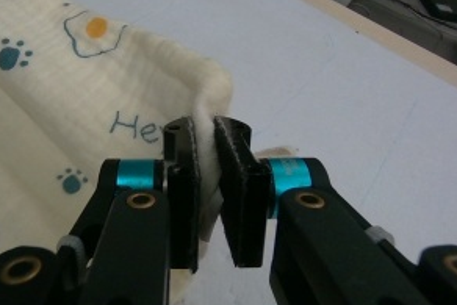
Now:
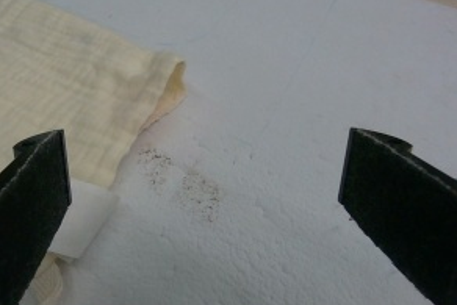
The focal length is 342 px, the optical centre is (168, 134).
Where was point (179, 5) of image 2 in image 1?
[237, 77]
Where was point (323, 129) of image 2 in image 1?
hidden
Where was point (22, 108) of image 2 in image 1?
[42, 200]
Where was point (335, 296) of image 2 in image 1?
out of view
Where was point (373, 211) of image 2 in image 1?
on the gripper
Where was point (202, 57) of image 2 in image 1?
hidden
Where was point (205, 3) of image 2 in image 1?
[267, 81]
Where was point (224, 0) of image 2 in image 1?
[289, 80]
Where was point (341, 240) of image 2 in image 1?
out of view
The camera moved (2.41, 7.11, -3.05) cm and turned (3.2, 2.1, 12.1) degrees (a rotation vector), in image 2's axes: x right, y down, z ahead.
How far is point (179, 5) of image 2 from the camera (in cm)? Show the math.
Match in image 1: (237, 77)
Lens distortion: small
Corrected for the turn = (237, 77) rotated by (-3.2, -2.1, -12.1) degrees = (212, 85)
Parallax in y = 85 - 5 = 80 px
Pixels from centre = 85 - 134 = -49 px
Depth = (focal length × move down - pixels from centre × move ahead) / parallax = (342 × 7.11 - (-49) × (-3.05)) / 80 = (2431.62 - 149.45) / 80 = 2282.17 / 80 = 28.5 cm
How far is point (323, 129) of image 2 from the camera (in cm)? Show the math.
Match in image 1: hidden, so can't triangulate
Depth ≈ 19.4 cm
